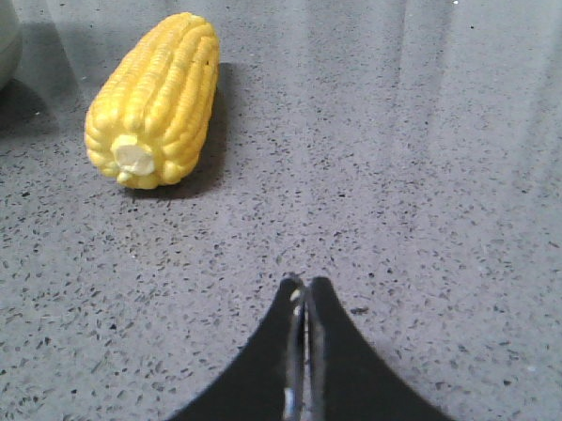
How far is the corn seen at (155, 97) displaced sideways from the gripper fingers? Something like 64mm left.
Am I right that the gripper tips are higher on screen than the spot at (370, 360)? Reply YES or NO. YES.
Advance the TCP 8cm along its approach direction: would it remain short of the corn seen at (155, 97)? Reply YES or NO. YES
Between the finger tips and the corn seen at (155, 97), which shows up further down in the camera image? In the camera image, the finger tips appear further down.
